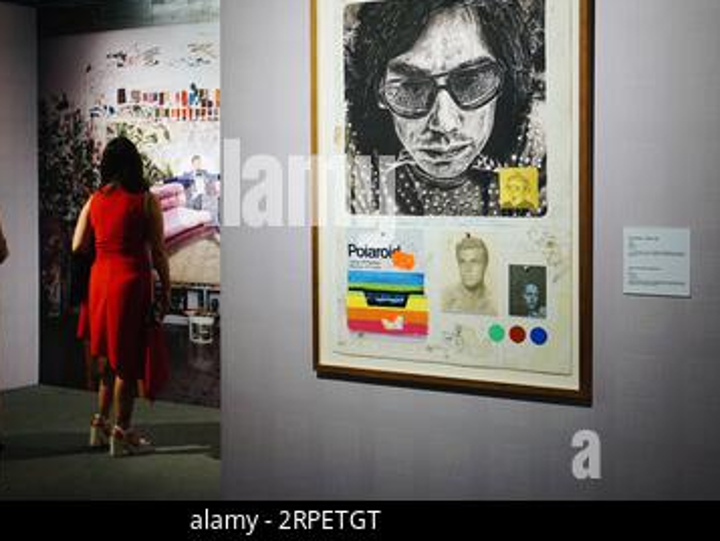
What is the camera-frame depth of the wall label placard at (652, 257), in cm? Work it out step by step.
Opposite edges: (656, 226), (656, 296)
Physical span parallel to the image plane ~ 17.9 cm
Apparent span = 296 - 226 = 70 px
Focal length ~ 1020 px
Depth = focal length * physical span / apparent span = 1020 * 17.9 / 70 = 260.8 cm
